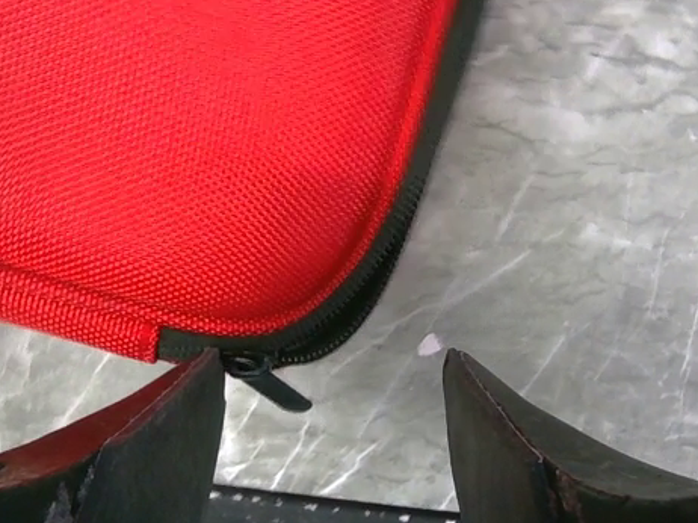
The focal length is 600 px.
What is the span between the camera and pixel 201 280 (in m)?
0.134

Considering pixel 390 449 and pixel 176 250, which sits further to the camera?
pixel 390 449

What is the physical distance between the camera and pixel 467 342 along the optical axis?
245mm

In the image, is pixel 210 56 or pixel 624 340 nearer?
pixel 210 56

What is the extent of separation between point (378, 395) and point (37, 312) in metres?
0.143

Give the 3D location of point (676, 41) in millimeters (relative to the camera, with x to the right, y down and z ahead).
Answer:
(130, -87, 237)

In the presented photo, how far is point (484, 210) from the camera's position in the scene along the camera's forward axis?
0.781 ft

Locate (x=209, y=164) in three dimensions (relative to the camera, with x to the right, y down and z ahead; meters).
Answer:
(-0.030, -0.021, 0.130)

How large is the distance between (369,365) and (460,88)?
11.5 centimetres

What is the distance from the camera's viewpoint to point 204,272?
5.27 inches

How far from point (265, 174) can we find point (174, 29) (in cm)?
3.5

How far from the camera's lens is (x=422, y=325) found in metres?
0.242

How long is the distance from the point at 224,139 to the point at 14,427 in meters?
0.171

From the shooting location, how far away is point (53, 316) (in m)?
0.137

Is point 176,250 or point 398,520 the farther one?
point 398,520

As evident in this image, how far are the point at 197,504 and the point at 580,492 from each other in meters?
0.083

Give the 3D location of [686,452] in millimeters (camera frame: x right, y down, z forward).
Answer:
(154, 87, 263)

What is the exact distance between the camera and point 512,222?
0.787 ft

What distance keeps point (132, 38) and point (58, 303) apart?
61 millimetres

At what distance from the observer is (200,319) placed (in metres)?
0.139

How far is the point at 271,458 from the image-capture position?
24.3 centimetres
